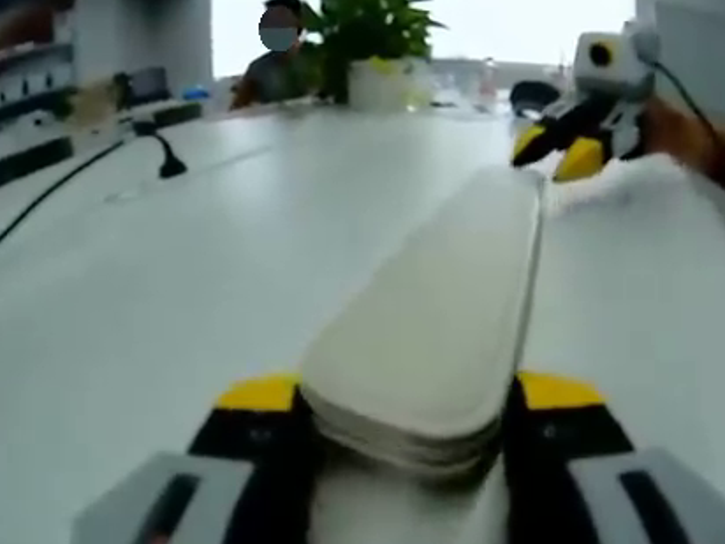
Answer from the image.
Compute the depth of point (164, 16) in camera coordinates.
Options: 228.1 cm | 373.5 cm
373.5 cm
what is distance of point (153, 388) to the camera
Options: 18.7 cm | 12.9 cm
12.9 cm
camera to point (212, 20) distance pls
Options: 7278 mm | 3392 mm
3392 mm
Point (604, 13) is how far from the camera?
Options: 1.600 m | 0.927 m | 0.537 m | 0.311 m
1.600 m
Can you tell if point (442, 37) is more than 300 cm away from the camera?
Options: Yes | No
No
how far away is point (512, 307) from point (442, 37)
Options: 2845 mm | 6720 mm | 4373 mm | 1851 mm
2845 mm
